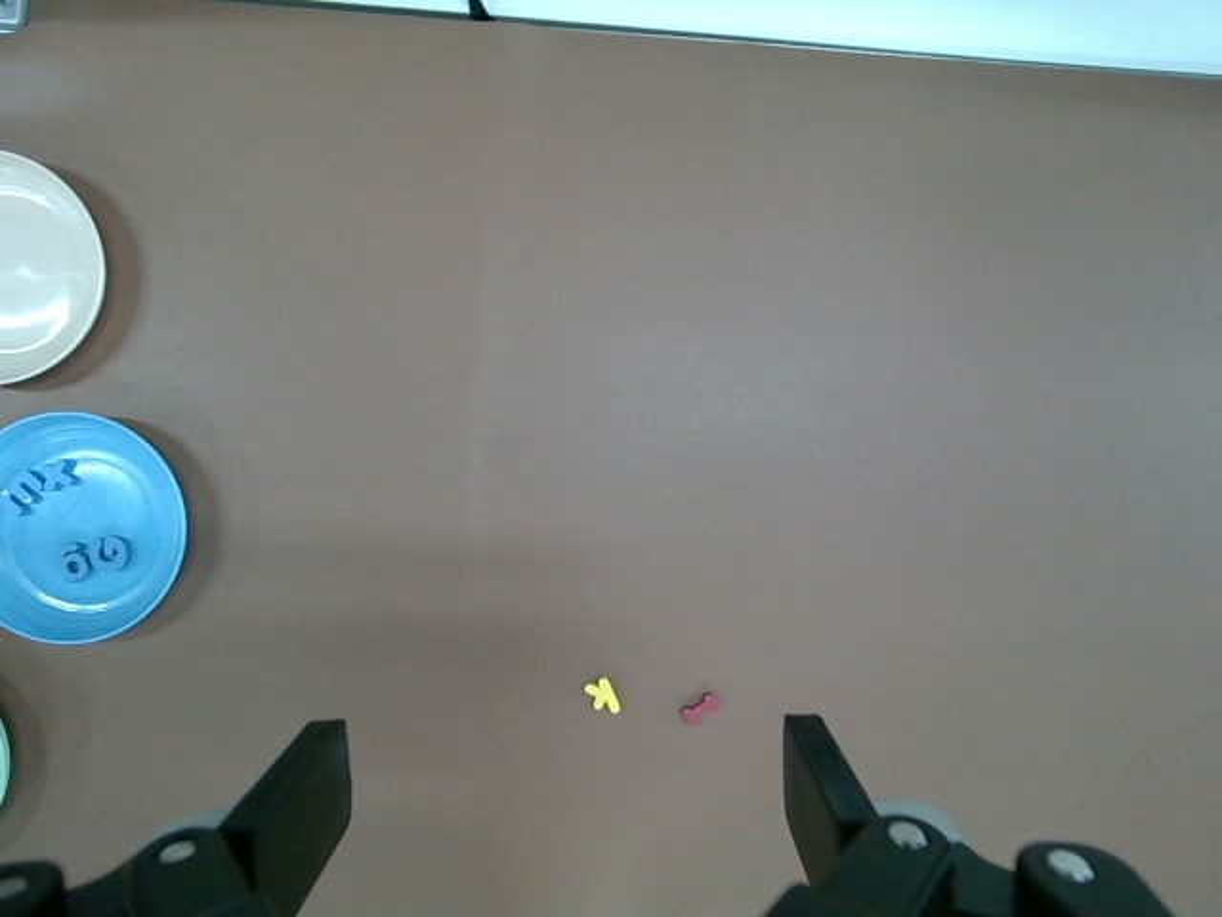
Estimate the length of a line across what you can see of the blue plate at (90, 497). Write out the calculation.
True span ≈ 19.3 cm
Edge pixels: (93, 415), (93, 640)
Span in pixels = 640 − 415 = 225 px
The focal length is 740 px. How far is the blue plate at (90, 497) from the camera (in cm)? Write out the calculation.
Distance from the camera = focal length × true span / span in pixels = 740 × 19.3 / 225 = 63.5 cm
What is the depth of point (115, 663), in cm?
64.9
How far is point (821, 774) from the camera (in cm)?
12.3
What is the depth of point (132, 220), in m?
0.645
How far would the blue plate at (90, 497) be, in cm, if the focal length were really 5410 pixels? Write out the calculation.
Distance from the camera = focal length × true span / span in pixels = 5410 × 19.3 / 225 = 464.1 cm
